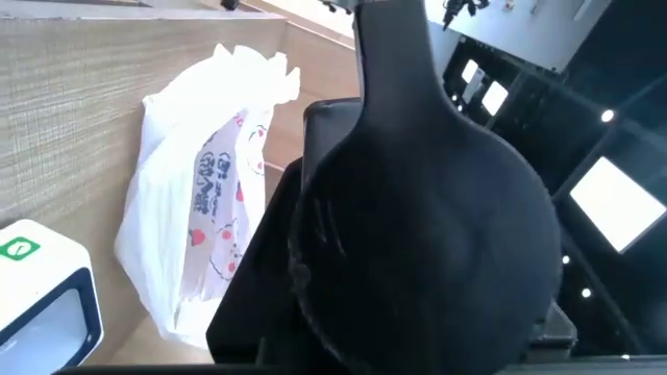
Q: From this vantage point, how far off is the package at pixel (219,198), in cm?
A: 49.0 cm
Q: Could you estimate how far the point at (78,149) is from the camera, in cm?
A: 26.7 cm
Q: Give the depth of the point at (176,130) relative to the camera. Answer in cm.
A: 32.2 cm
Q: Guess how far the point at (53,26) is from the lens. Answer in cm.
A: 20.5 cm
